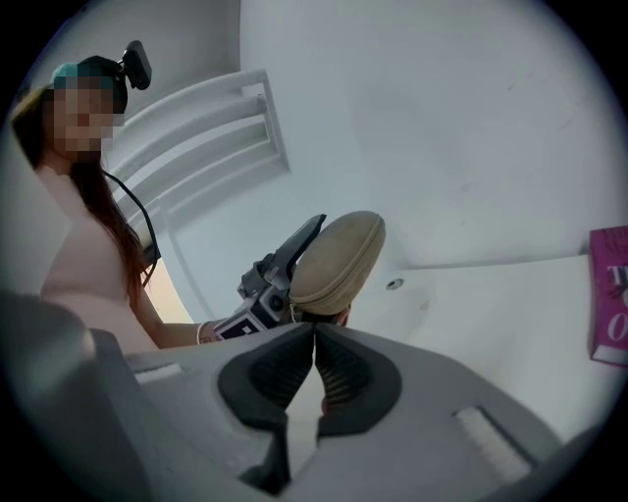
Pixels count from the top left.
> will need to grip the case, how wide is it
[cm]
6.4 cm.
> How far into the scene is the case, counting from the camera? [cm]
13.1 cm.
